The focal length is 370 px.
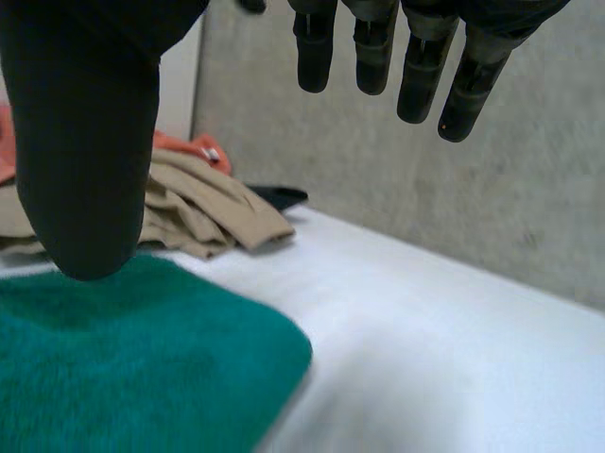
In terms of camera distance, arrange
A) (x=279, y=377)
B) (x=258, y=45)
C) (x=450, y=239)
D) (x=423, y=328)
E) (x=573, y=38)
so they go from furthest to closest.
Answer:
1. (x=258, y=45)
2. (x=450, y=239)
3. (x=573, y=38)
4. (x=423, y=328)
5. (x=279, y=377)

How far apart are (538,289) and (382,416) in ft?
1.495

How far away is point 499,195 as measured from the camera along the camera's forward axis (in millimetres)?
591

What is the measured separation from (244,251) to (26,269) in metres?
0.229

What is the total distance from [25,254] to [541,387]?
50.3 cm

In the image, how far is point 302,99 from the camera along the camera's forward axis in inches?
30.13

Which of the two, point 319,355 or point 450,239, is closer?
point 319,355

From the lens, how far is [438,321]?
40.1 centimetres

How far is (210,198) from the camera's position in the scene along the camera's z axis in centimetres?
48.7

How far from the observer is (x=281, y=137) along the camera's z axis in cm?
80.8

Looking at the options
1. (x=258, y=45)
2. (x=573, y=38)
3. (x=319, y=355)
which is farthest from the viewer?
(x=258, y=45)

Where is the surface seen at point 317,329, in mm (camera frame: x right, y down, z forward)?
(16, 98, 341)

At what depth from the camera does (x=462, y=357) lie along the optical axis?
34.2 centimetres

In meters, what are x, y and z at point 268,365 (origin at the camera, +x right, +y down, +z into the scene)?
(-0.020, 0.096, 0.250)

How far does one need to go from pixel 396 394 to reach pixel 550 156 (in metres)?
0.462

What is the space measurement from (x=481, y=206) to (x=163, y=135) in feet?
2.137

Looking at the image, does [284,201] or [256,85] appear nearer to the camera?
[284,201]

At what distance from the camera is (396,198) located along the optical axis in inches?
26.98

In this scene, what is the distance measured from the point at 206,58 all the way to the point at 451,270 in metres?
0.730

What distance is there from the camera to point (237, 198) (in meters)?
0.509

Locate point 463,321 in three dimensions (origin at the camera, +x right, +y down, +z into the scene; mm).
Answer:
(184, 110, 414)

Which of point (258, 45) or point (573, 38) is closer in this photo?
point (573, 38)

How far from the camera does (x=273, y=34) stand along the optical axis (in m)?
0.780
